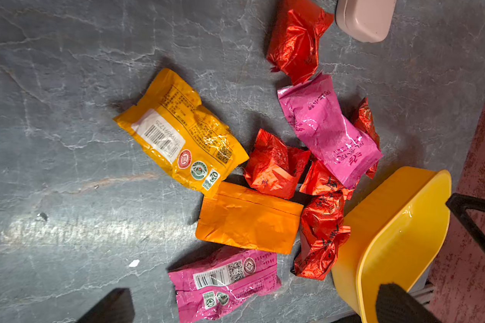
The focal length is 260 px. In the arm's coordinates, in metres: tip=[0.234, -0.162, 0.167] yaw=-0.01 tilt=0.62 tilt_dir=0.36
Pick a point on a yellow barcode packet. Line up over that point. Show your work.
Yellow barcode packet: pixel (185, 139)
Going straight down, the gripper lands at: (153, 174)
Error right in the image ≈ 0.021 m
Error up in the image ≈ 0.032 m
Image right, in the arm's axes = (cos(yaw), sin(yaw)) = (cos(-0.01), sin(-0.01)) = (1.000, -0.010)
Image up, in the arm's axes = (-sin(yaw), cos(yaw)) = (0.010, 1.000)
Move = error right × image right + error up × image up = 0.021 × (1.000, -0.010) + 0.032 × (0.010, 1.000) = (0.021, 0.032) m
Goal = tip + move = (0.234, -0.162) + (0.021, 0.032) = (0.255, -0.130) m
Distance to move = √(0.021² + 0.032²) = 0.038 m
Lined up before moving (within 0.02 m)? 0.038 ≥ 0.02, so no
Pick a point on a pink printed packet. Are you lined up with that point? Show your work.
Pink printed packet: pixel (343, 147)
Going straight down, the gripper lands at: (153, 174)
Error right in the image ≈ 0.181 m
Error up in the image ≈ 0.009 m
Image right, in the arm's axes = (cos(yaw), sin(yaw)) = (cos(-0.01), sin(-0.01)) = (1.000, -0.010)
Image up, in the arm's axes = (-sin(yaw), cos(yaw)) = (0.010, 1.000)
Move = error right × image right + error up × image up = 0.181 × (1.000, -0.010) + 0.009 × (0.010, 1.000) = (0.181, 0.007) m
Goal = tip + move = (0.234, -0.162) + (0.181, 0.007) = (0.415, -0.155) m
Distance to move = √(0.181² + 0.007²) = 0.181 m
Lined up (within 0.02 m)? 0.181 ≥ 0.02, so no
